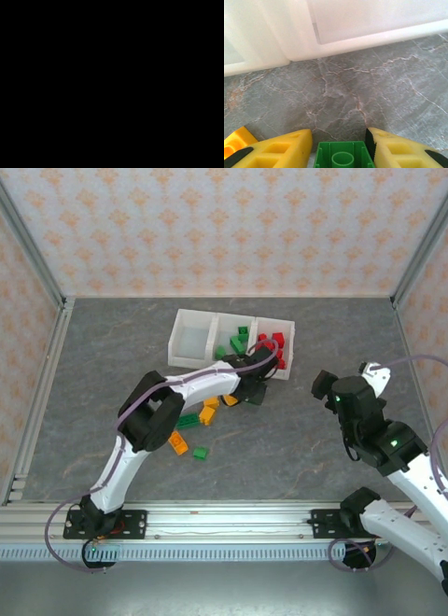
Of the tray @ x=371, y=35 and the spot at pixel x=392, y=54, the one sitting further away is the spot at pixel x=392, y=54.
The camera is separated from the green lego @ x=342, y=159 by 0.080 m.
Along the camera's viewing axis, the spot at pixel x=306, y=76 is 0.092 m out.
The distance separating the green lego @ x=342, y=159 and the tray @ x=371, y=35 is roughly 0.069 m.
